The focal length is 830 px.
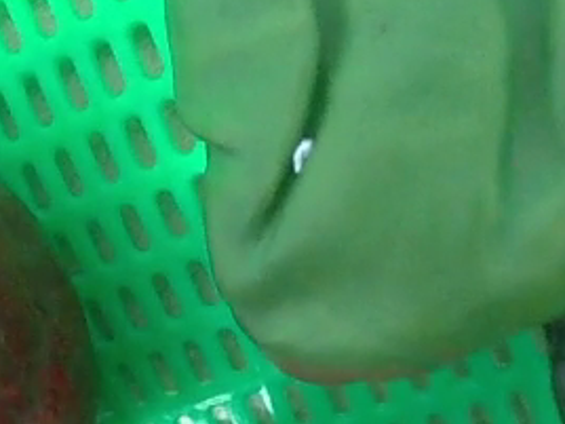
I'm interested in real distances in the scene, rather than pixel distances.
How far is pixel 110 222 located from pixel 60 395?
0.110ft

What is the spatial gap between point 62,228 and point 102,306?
0.01 m

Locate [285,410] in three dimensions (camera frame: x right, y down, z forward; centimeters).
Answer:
(0.1, 3.2, 13.4)

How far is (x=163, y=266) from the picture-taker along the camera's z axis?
13.5 cm

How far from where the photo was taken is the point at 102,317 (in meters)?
0.14

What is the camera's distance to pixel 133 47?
13.0 cm

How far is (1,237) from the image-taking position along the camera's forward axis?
0.375 feet

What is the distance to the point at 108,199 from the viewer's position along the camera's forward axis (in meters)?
0.14

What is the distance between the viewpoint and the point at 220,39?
11.1cm

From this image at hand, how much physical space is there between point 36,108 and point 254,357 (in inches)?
2.05

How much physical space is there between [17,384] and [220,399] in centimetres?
3.9

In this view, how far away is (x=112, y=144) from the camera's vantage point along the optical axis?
0.440 ft

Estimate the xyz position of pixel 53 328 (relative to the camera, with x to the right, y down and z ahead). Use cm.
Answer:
(-3.1, 1.6, 11.5)

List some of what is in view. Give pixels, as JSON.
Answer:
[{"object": "wrinkled green pepper", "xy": [536, 70]}]

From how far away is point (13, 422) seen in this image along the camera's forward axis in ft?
0.35
